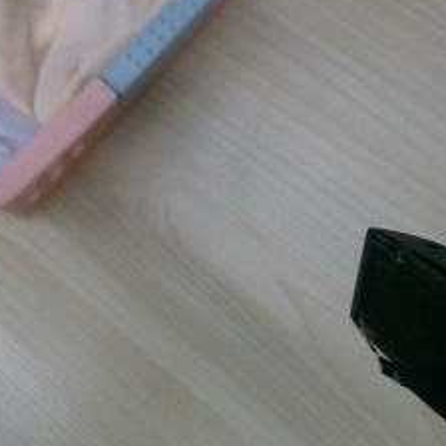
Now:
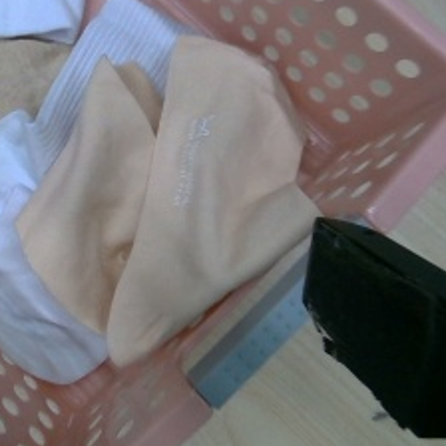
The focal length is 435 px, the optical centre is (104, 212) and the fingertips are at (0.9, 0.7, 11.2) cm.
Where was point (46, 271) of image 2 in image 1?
out of view
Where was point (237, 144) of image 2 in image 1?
out of view
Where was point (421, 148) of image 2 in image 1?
out of view
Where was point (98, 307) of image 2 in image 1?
[29, 93]
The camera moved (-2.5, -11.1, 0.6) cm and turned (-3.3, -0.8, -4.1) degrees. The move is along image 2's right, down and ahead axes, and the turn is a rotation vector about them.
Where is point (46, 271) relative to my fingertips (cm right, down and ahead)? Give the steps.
In image 1: out of view, so can't triangulate
Depth by eye: about 18.2 cm
Right of the camera = (x - centre x) * depth / focal length = (46 - 104) * 18.2 / 435 = -2.4 cm
Down from the camera = (y - centre y) * depth / focal length = (271 - 212) * 18.2 / 435 = 2.5 cm
From the fingertips = (right, down, depth) - fingertips = (-2.4, 2.5, 18.2) - (0.9, 0.7, 11.2) = (-3.3, 1.8, 7.0) cm
Would closing now pinch that exact spot? no
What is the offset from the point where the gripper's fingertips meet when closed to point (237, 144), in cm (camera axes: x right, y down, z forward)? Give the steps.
In image 1: out of view, so can't triangulate
Depth by eye: about 18.6 cm
Right of the camera = (x - centre x) * depth / focal length = (237 - 104) * 18.6 / 435 = 5.7 cm
Down from the camera = (y - centre y) * depth / focal length = (144 - 212) * 18.6 / 435 = -2.9 cm
From the fingertips = (right, down, depth) - fingertips = (5.7, -2.9, 18.6) - (0.9, 0.7, 11.2) = (4.8, -3.6, 7.4) cm
Would closing now pinch that exact spot? no
